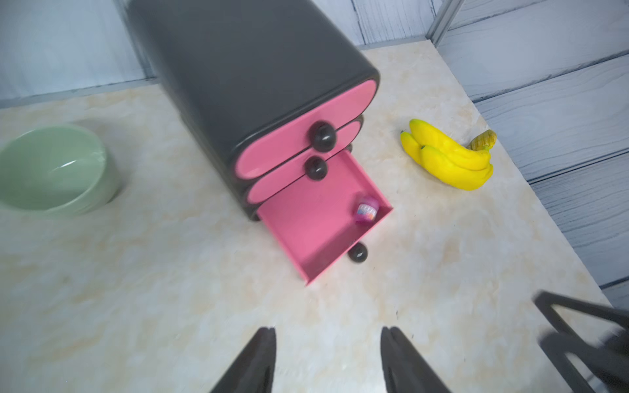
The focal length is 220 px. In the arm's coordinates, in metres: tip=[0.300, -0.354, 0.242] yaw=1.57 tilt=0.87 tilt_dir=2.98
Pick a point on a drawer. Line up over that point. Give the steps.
Drawer: pixel (289, 171)
Going straight down, the gripper lands at: (290, 312)
Error right in the image ≈ -0.014 m
Error up in the image ≈ 0.139 m
Image right, in the arm's axes = (cos(yaw), sin(yaw)) = (cos(1.57), sin(1.57)) = (0.001, 1.000)
Image up, in the arm's axes = (-sin(yaw), cos(yaw)) = (-1.000, 0.001)
Move = error right × image right + error up × image up = -0.014 × (0.001, 1.000) + 0.139 × (-1.000, 0.001) = (-0.139, -0.014) m
New position = tip + move = (0.300, -0.354) + (-0.139, -0.014) = (0.161, -0.368) m
Length of the move = √((-0.139)² + (-0.014)²) = 0.140 m
Lined up to begin with (within 0.02 m)? 0.140 ≥ 0.02, so no
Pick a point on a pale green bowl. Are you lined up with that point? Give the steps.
Pale green bowl: pixel (60, 177)
Going straight down, the gripper lands at: (290, 312)
Error right in the image ≈ -0.311 m
Error up in the image ≈ 0.155 m
Image right, in the arm's axes = (cos(yaw), sin(yaw)) = (cos(1.57), sin(1.57)) = (0.001, 1.000)
Image up, in the arm's axes = (-sin(yaw), cos(yaw)) = (-1.000, 0.001)
Move = error right × image right + error up × image up = -0.311 × (0.001, 1.000) + 0.155 × (-1.000, 0.001) = (-0.155, -0.311) m
New position = tip + move = (0.300, -0.354) + (-0.155, -0.311) = (0.145, -0.665) m
Length of the move = √((-0.155)² + (-0.311)²) = 0.347 m
Lined up (within 0.02 m)? 0.347 ≥ 0.02, so no
